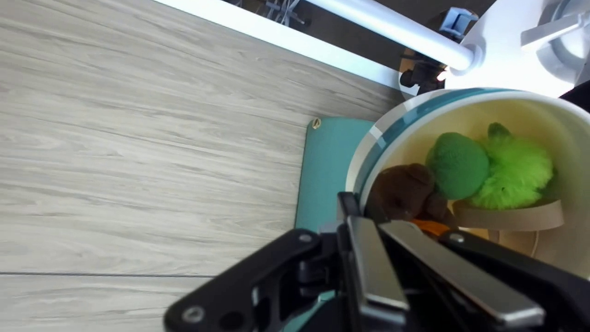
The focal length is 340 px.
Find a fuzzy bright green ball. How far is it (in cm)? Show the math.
Pixel: (521, 165)
Edges: (507, 208), (521, 138)
Size in the image = sqrt((521 - 507)**2 + (208 - 138)**2) = 71 px
Physical size ~ 3.7 cm
Distance from the camera = focal length * physical size / size in the image = 340 * 3.7 / 71 = 17.7 cm
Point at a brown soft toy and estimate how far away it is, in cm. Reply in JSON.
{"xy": [404, 198], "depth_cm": 17.8}
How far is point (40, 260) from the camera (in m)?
1.05
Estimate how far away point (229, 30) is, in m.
1.39
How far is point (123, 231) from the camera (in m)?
1.16
